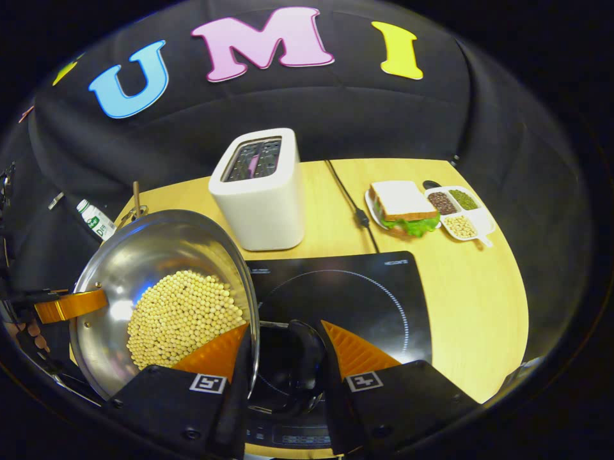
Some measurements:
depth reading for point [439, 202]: 38.6cm
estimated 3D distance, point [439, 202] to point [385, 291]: 28.5cm
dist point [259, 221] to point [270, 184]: 7.4cm
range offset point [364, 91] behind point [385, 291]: 24.4cm
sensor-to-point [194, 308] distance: 18.1cm
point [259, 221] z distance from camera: 30.2cm
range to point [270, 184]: 25.3cm
